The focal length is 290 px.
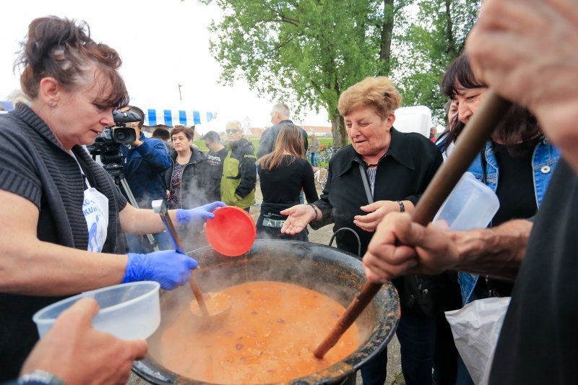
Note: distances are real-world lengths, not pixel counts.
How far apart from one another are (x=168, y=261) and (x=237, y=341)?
0.80m

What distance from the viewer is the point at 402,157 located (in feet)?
7.63

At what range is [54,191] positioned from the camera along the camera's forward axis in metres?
1.34

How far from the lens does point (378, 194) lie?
2348mm

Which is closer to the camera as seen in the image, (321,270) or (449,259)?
(449,259)

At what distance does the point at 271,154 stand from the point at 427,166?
2173 millimetres

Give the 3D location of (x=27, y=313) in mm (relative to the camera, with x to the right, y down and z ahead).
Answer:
(-1209, 560, 1346)

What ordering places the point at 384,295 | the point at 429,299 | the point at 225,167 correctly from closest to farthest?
the point at 384,295
the point at 429,299
the point at 225,167

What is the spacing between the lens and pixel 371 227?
196cm

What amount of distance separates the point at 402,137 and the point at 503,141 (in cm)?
75

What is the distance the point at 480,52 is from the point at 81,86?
1.70m

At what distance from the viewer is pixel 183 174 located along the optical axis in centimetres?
489

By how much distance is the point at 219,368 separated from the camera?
177 cm

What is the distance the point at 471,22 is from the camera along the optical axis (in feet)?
42.1

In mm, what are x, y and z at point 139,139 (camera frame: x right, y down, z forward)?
(-2087, -738, 4078)

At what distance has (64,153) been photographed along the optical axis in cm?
151

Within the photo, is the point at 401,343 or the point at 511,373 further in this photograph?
the point at 401,343

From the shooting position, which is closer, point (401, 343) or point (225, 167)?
point (401, 343)

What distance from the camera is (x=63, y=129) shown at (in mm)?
1485

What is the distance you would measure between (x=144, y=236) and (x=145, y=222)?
267 centimetres

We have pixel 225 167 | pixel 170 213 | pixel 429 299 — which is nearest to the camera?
pixel 429 299

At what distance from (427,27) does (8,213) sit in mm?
16772

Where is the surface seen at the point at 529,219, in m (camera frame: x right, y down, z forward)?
(1.04, 0.12, 1.25)
